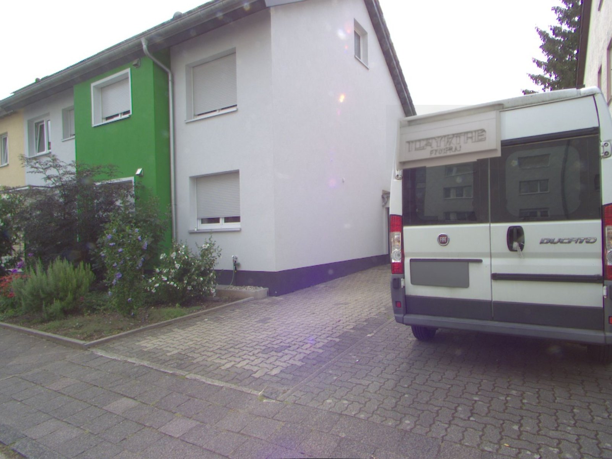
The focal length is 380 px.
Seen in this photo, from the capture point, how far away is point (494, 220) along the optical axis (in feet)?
11.2

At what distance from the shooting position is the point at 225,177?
911cm

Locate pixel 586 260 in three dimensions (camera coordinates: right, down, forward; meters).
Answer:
(2.36, 0.25, 3.08)

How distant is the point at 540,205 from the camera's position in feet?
10.5

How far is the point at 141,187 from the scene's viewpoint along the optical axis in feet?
31.4

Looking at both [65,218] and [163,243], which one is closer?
[65,218]

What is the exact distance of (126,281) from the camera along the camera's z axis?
637 centimetres

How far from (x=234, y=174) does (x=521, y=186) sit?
677cm

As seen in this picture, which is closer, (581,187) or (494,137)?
(581,187)

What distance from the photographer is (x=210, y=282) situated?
7.51 metres

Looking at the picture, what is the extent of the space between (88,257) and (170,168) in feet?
9.10

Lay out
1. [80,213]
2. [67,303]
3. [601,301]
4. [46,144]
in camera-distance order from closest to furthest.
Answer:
[601,301] → [67,303] → [80,213] → [46,144]

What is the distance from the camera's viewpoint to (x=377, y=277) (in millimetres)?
10575

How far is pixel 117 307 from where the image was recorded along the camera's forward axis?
7001mm

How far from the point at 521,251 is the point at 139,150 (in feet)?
30.0

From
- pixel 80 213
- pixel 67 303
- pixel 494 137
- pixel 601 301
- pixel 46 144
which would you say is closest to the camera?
pixel 601 301

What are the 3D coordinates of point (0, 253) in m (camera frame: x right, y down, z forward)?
(-7.05, 0.53, 8.91)

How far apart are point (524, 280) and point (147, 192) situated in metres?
8.74

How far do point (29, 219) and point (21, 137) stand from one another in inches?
315

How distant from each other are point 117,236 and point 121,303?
56.3 inches

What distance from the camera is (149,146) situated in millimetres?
9478

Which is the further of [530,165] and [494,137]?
[494,137]

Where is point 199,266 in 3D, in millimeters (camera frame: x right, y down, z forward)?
(-2049, 693, 7323)
